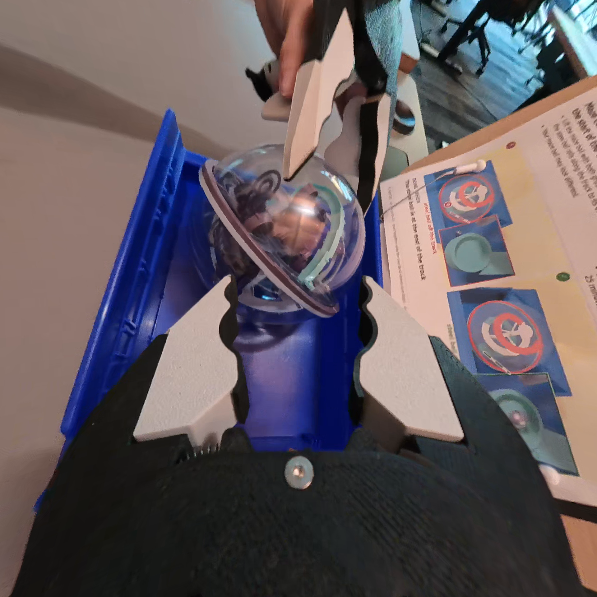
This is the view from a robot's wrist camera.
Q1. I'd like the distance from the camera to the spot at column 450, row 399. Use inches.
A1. Roughly 2.7 inches.

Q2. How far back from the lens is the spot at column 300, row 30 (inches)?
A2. 6.3 inches or so.

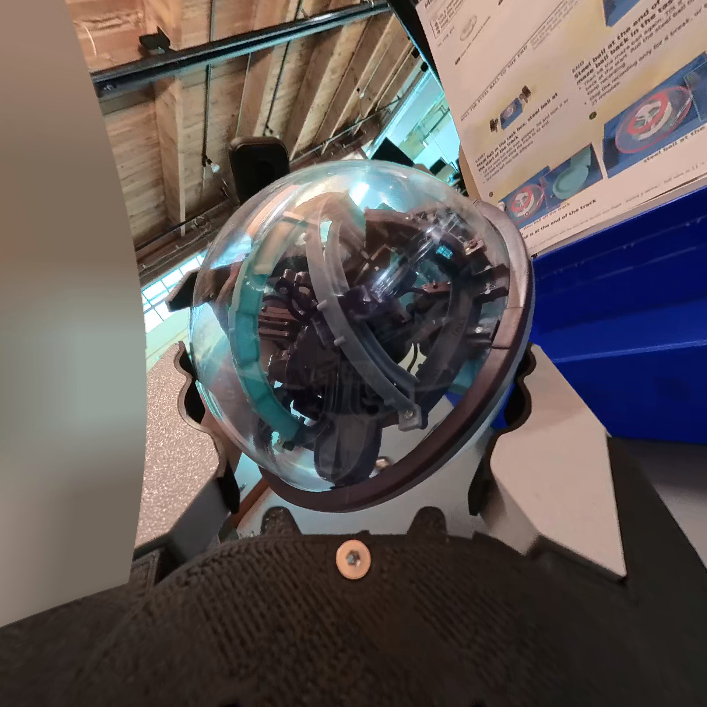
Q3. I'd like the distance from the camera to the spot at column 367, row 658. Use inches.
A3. Roughly 1.6 inches.

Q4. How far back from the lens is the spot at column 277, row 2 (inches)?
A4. 113.0 inches or so.

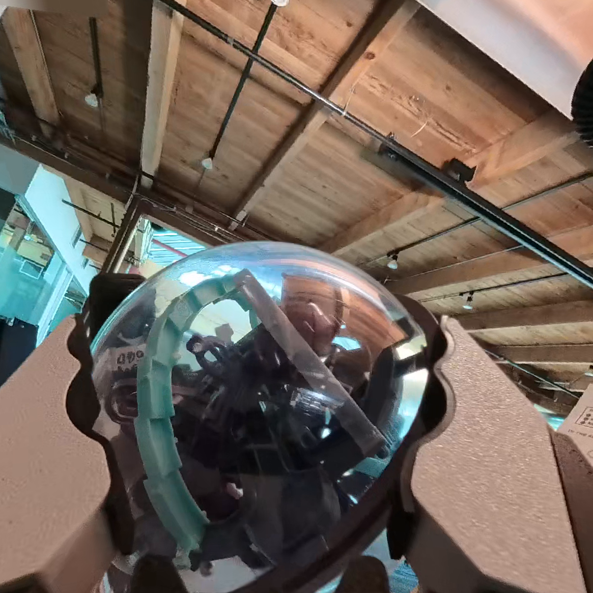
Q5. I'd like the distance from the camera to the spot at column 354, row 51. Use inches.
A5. Roughly 115.9 inches.

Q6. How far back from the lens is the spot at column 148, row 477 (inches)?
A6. 4.8 inches or so.

